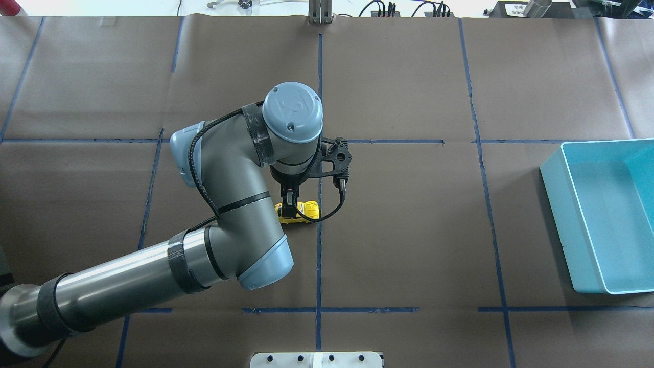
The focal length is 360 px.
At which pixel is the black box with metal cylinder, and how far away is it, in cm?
(515, 8), 109.8 cm
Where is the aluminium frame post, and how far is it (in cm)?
(319, 12), 99.2 cm
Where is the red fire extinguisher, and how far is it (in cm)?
(7, 7), 114.1 cm
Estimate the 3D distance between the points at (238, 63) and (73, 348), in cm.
75.9
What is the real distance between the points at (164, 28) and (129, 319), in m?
0.78
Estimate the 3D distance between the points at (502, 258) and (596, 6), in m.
0.97
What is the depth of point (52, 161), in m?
0.87
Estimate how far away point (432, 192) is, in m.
0.85
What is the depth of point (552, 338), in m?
0.74
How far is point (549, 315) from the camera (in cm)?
75.9
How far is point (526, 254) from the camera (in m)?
0.80
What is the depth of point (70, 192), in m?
0.85
